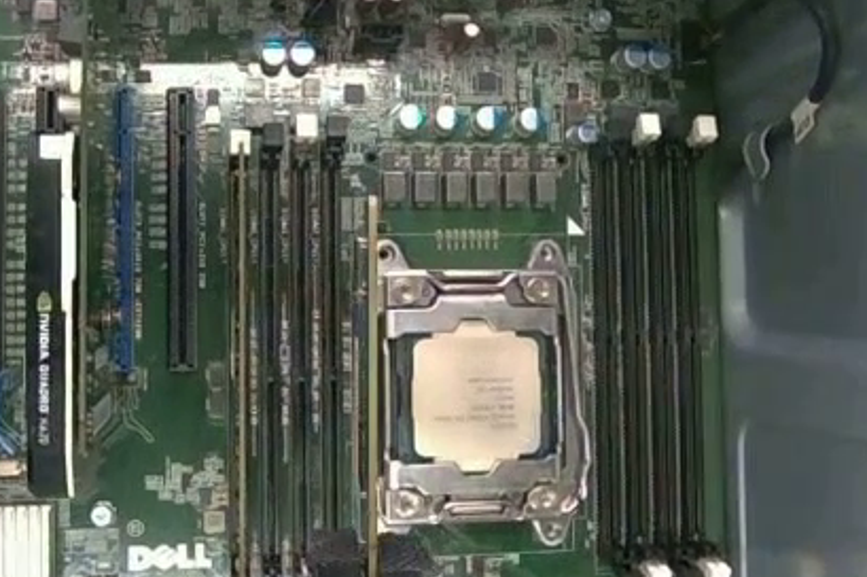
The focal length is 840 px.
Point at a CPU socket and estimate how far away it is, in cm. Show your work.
Pixel: (482, 421)
Edges: (483, 271), (485, 519)
Size in pixels = √((485 − 483)² + (519 − 271)²) = 248 px
Real size ≈ 8.2 cm
Distance from the camera = focal length × real size / size in pixels = 840 × 8.2 / 248 = 27.8 cm
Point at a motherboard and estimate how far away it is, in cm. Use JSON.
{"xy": [185, 287], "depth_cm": 27.2}
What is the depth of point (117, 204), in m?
0.261
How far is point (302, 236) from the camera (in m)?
0.277
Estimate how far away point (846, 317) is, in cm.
24.0
